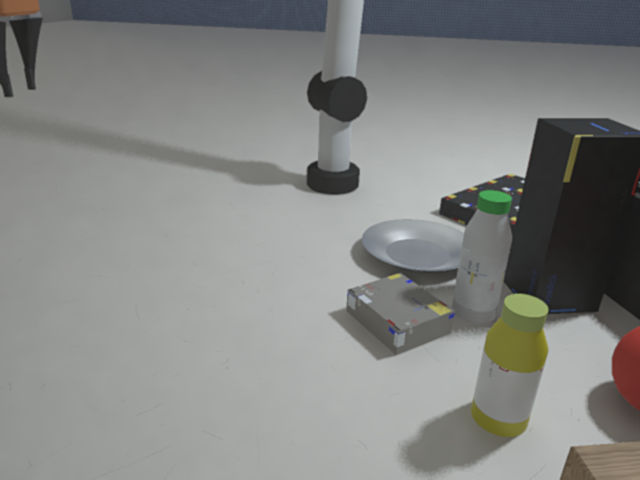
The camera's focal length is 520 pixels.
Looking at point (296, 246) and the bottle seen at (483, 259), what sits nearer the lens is the bottle seen at (483, 259).
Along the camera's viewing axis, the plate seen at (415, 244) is 689 mm out.
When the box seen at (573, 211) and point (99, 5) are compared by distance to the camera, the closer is the box seen at (573, 211).
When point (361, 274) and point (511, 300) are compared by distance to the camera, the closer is point (511, 300).
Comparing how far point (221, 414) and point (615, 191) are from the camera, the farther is point (615, 191).
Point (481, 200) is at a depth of 497 mm.
